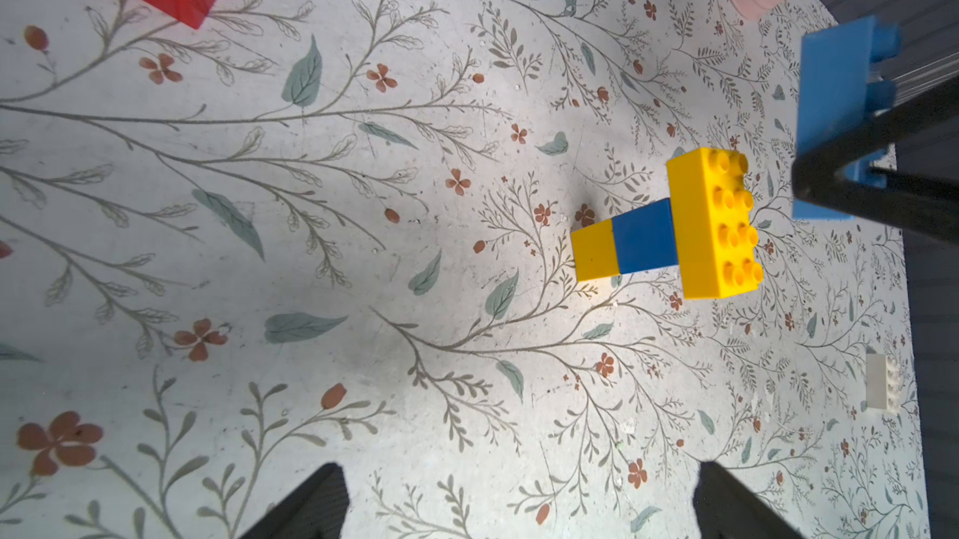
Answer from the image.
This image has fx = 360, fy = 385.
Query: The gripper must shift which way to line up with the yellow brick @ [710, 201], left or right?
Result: right
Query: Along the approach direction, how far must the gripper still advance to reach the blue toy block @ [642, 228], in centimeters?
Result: 11.2 cm
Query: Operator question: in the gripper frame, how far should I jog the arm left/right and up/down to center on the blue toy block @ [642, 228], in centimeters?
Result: right 6.4 cm and up 2.5 cm
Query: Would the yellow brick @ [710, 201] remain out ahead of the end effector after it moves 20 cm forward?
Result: nope
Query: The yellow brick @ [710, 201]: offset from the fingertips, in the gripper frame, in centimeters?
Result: right 7.9 cm, up 4.6 cm and forward 8.2 cm
